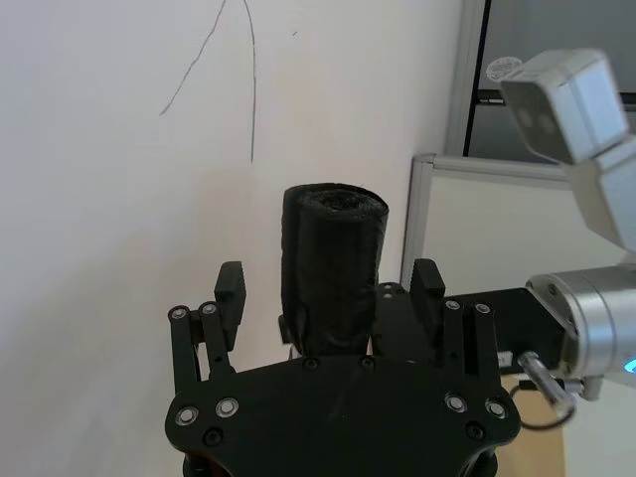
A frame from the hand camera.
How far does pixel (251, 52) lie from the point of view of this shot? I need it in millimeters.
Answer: Somewhere near 236 mm.
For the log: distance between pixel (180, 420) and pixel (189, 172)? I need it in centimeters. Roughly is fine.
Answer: Roughly 15 cm in a straight line.
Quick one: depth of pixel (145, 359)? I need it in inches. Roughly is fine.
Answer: Roughly 9 in.
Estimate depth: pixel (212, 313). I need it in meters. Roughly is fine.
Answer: Estimated at 0.16 m.
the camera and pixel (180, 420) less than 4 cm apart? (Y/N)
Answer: N
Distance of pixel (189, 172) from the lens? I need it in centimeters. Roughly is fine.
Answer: Somewhere near 22 cm.
